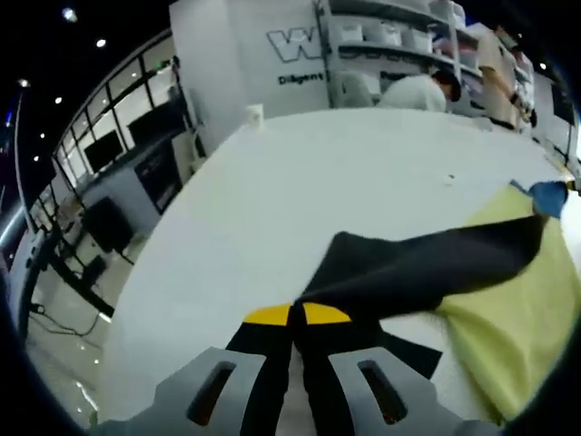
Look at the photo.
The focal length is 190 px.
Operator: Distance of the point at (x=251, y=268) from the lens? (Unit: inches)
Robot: Its depth is about 7.2 in.
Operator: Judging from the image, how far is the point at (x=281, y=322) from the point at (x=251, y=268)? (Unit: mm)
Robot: Somewhere around 103 mm.
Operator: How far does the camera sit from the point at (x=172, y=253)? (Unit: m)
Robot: The depth is 0.218 m.
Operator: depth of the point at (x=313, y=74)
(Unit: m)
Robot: 1.764 m or so.
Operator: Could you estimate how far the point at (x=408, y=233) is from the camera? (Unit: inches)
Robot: Its depth is about 7.0 in.
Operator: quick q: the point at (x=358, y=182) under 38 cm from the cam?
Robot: yes
